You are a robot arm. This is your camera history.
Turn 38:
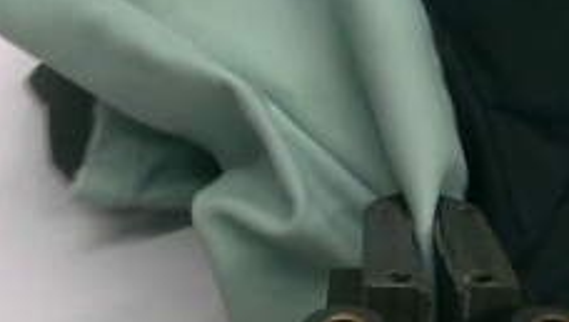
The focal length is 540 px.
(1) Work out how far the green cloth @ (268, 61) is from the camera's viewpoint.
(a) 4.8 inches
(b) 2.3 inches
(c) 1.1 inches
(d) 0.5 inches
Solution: a
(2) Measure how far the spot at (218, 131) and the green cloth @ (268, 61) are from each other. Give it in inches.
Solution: 0.8 inches
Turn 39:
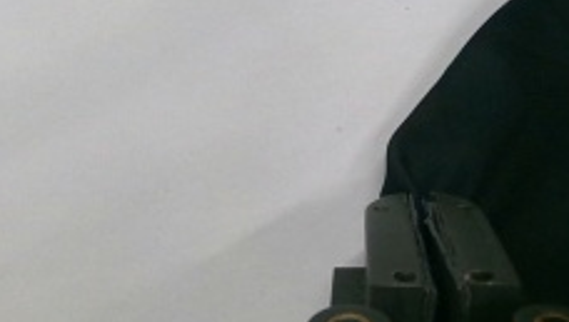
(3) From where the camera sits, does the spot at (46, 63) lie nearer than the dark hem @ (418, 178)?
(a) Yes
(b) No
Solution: b
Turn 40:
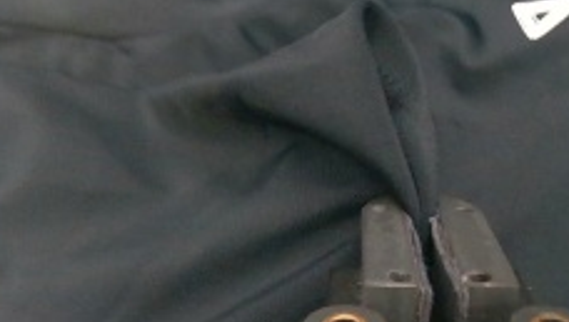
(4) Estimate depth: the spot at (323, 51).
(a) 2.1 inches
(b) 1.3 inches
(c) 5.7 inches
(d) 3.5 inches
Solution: c
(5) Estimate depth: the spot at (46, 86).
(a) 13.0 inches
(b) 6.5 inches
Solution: b
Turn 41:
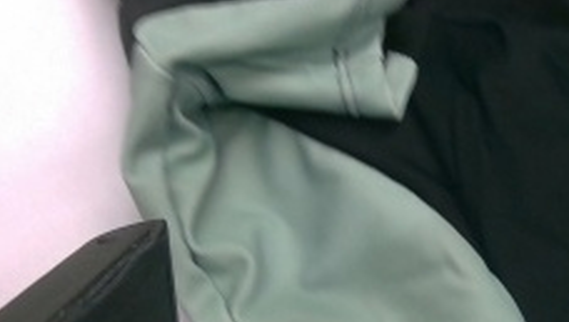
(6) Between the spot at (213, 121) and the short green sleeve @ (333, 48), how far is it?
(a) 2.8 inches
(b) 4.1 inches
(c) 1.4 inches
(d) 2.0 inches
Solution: d
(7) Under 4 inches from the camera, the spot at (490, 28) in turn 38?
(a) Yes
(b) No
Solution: b
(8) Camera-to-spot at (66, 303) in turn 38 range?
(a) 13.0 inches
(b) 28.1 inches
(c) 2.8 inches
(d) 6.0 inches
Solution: d
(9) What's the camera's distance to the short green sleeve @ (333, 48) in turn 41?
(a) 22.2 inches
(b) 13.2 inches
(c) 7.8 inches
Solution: c
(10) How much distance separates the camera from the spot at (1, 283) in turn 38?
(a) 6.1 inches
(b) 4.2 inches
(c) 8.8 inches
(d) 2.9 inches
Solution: a
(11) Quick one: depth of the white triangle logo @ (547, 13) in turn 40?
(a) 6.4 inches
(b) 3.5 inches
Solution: a
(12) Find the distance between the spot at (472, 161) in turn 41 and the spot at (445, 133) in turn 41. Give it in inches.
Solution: 0.6 inches
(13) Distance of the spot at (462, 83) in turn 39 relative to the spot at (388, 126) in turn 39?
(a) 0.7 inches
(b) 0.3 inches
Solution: a
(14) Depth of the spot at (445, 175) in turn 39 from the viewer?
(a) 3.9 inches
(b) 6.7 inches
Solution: a
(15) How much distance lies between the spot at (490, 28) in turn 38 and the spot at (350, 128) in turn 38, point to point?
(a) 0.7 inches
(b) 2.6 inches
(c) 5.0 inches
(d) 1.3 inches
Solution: b
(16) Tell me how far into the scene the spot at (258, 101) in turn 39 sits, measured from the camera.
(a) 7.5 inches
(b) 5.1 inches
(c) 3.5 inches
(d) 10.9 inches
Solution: b
